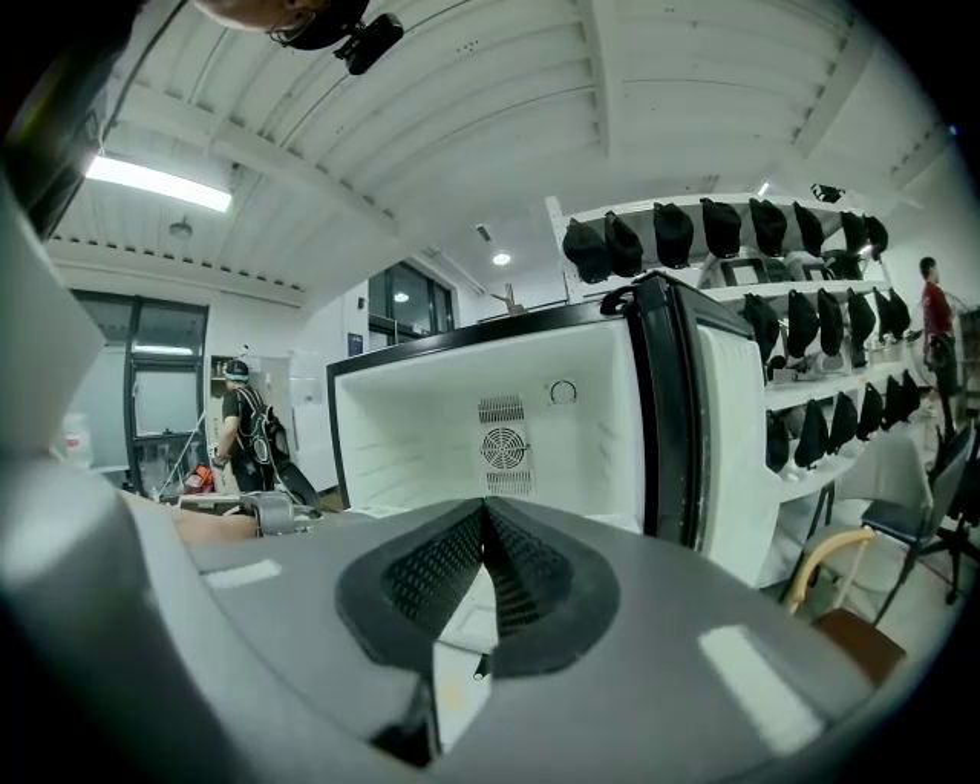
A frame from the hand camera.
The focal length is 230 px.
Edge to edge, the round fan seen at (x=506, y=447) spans 0.091 m.
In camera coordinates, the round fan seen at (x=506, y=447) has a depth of 0.479 m.
